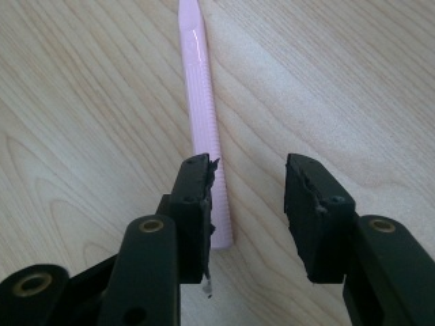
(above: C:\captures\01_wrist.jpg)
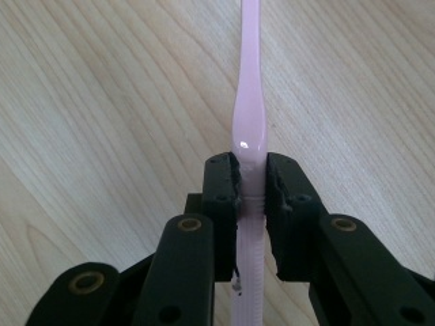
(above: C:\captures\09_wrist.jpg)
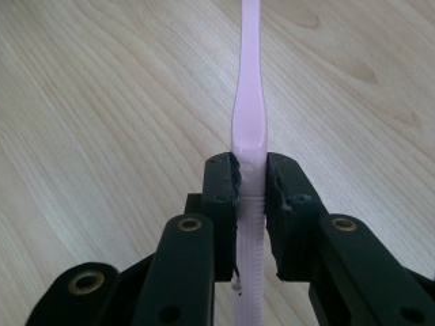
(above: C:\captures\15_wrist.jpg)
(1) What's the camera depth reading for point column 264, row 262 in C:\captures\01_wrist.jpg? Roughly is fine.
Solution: The depth is 5 in.
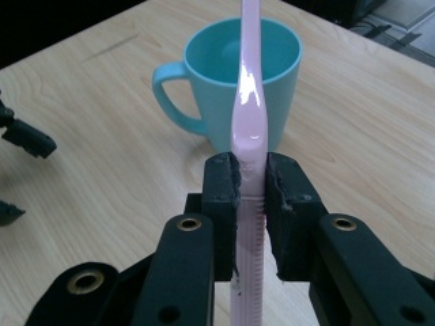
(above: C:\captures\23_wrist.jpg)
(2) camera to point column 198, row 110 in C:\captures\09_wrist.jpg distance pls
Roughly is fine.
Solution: 6 in.
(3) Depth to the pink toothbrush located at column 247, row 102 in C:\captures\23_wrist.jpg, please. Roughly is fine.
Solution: Maybe 3 in.
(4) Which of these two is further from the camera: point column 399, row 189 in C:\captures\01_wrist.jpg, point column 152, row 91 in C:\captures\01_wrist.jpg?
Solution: Farther: point column 152, row 91 in C:\captures\01_wrist.jpg
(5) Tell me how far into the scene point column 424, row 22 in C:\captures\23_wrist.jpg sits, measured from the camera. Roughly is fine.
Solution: 56 in.
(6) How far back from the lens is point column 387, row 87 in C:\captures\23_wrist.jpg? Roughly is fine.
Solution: 13 in.
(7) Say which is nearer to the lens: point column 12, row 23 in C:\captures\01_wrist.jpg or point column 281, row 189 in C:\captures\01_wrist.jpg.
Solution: Point column 281, row 189 in C:\captures\01_wrist.jpg sits closer.
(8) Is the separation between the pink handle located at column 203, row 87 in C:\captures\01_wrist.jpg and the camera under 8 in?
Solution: Yes
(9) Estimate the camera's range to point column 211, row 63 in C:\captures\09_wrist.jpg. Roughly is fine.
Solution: Roughly 6 in from the viewpoint.
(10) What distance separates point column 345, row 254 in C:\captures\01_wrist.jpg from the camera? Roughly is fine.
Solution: 3 in, roughly.
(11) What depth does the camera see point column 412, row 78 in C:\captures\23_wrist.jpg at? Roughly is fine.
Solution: It's about 13 in away.
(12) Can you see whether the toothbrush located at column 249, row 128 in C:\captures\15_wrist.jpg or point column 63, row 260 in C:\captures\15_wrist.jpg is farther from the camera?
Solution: Point column 63, row 260 in C:\captures\15_wrist.jpg is deeper.
